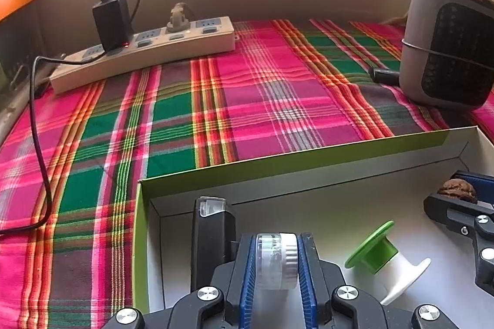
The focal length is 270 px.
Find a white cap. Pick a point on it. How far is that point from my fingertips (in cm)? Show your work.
Where the fingertips would meet: at (274, 243), depth ≈ 13.1 cm
White cap: at (276, 263), depth ≈ 11.0 cm
Forward = object depth - fingertip depth = 11.0 - 13.1 = -2.1 cm
Right of the fingertips ≈ 0.1 cm
Down from the fingertips ≈ 0.3 cm
Distance = sqrt(forward^2 + right^2 + down^2) = sqrt((-2.1)^2 + 0.1^2 + 0.3^2) = 2.1 cm
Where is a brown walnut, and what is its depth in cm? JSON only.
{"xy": [460, 187], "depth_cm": 14.6}
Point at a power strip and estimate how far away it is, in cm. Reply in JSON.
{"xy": [145, 49], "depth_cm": 26.7}
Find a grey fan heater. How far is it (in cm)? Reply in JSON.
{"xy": [454, 47], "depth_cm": 18.4}
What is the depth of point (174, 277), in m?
0.13
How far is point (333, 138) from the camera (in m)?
0.20
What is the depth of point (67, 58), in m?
0.28
